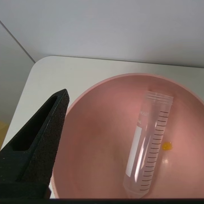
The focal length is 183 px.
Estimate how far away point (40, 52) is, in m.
0.281
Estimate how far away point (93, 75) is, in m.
0.269
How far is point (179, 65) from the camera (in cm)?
27.2
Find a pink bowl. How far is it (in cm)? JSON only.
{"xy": [83, 158], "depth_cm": 19.0}
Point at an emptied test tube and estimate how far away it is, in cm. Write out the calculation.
Pixel: (148, 144)
Edges: (132, 142), (159, 149)
Span in pixels = √((159 - 132)² + (149 - 142)²) = 28 px
Real span ≈ 2.9 cm
Depth = focal length × real span / span in pixels = 183 × 2.9 / 28 = 19.0 cm
